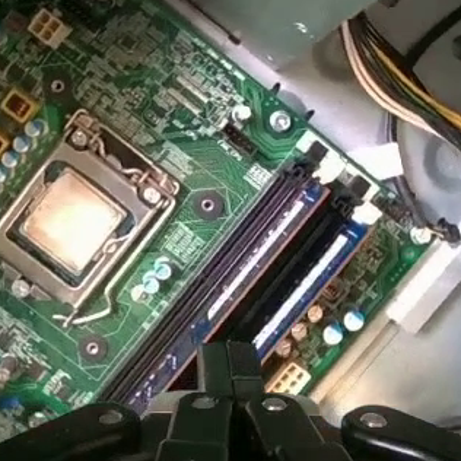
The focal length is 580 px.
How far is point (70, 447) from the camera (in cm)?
9.7
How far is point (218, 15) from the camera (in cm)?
21.8
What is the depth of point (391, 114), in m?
0.231
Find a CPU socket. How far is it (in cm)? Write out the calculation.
Pixel: (89, 210)
Edges: (38, 287), (135, 148)
Size in the image = sqrt((135 - 38)^2 + (287 - 148)^2) = 169 px
Actual size ≈ 6.7 cm
Distance from the camera = focal length * actual size / size in the image = 580 * 6.7 / 169 = 23.0 cm
